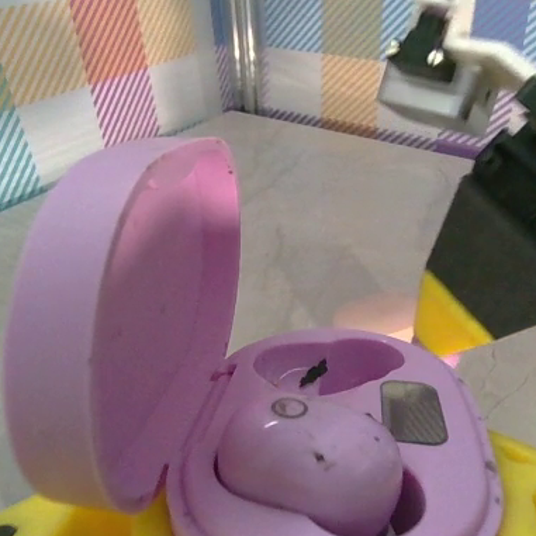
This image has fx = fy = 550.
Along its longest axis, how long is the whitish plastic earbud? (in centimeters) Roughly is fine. ~2 cm
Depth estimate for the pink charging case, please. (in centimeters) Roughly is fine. ~7 cm
